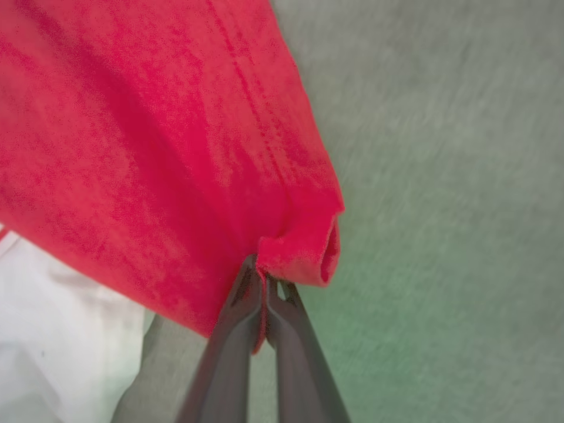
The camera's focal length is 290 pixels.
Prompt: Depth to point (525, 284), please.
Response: About 4.5 in

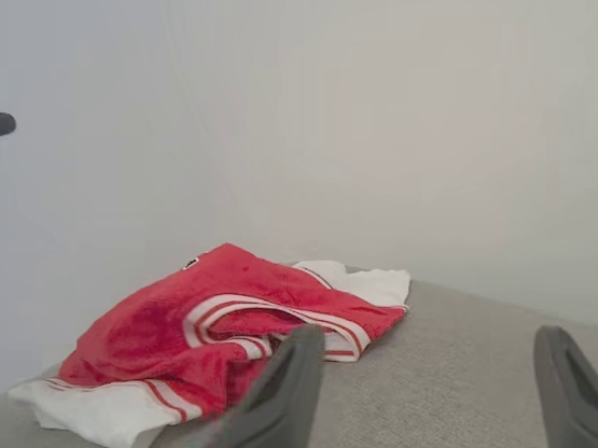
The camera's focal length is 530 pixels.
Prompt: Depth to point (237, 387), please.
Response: About 14.0 in

